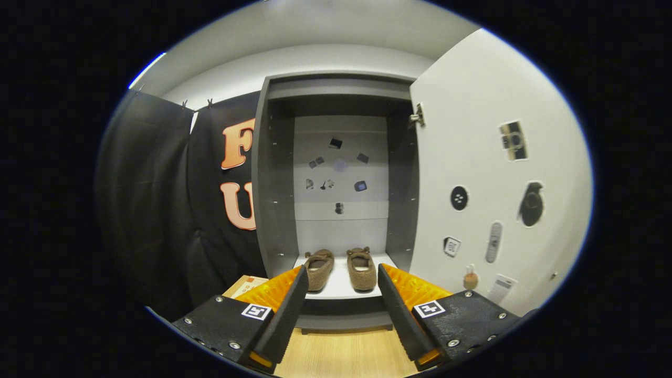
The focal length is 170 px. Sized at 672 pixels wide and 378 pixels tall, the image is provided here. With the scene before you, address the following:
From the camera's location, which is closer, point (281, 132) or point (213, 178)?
point (281, 132)

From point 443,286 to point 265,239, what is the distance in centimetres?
33.5

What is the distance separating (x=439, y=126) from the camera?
0.224 m

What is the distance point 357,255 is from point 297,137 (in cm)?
49.8

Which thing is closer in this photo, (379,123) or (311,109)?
(311,109)

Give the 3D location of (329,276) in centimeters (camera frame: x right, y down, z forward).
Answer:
(-3.3, 26.7, 44.7)

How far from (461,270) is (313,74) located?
479mm

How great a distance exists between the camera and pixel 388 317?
0.400 m

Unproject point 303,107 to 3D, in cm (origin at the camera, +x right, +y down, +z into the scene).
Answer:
(-10.3, -27.9, 41.0)

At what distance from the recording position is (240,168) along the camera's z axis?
0.716 metres

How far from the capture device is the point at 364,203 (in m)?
0.603

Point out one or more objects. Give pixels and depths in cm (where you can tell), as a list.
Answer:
- black cloth wall (157,209)
- cardboard box (247,285): 56.8 cm
- grey shoe cabinet (273,172): 36.3 cm
- metal hinge (418,116): 28.2 cm

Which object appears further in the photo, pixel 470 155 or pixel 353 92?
pixel 353 92

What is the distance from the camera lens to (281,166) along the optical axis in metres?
0.425

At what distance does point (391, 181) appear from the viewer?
1.843ft

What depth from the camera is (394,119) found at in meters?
0.492

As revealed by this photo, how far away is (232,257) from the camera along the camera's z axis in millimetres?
755

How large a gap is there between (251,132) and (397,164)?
67.7 cm
